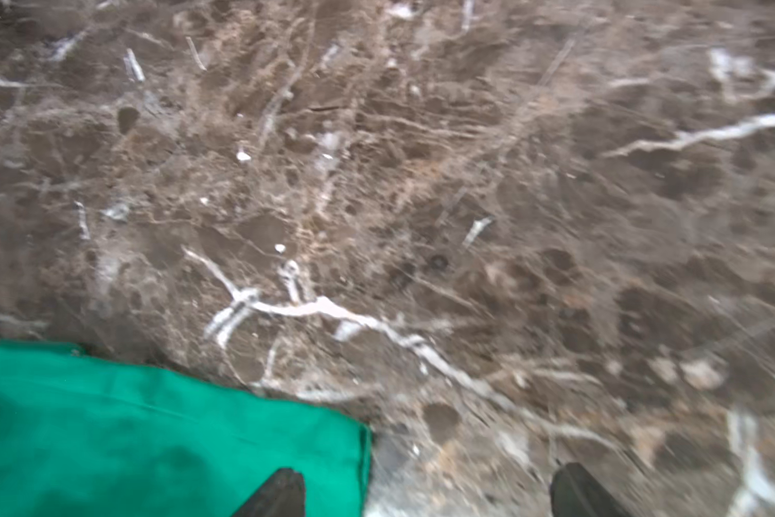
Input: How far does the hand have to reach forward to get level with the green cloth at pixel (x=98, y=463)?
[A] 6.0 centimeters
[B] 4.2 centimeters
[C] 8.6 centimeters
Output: B
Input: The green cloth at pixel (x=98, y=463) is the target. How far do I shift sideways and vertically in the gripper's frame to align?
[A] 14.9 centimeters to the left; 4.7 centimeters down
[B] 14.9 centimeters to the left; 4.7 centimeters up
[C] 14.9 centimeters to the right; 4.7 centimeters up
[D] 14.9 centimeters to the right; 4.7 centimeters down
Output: A
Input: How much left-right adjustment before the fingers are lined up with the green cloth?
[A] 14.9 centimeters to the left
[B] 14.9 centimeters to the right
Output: A
